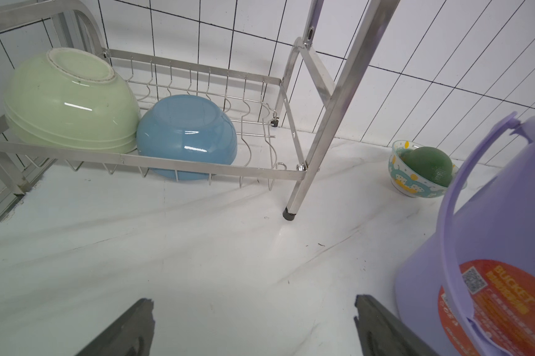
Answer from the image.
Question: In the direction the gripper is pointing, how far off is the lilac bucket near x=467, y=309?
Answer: 2.5 cm

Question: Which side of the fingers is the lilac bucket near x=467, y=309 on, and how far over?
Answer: Right 14.4 cm

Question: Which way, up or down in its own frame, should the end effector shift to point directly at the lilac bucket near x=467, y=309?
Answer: Down

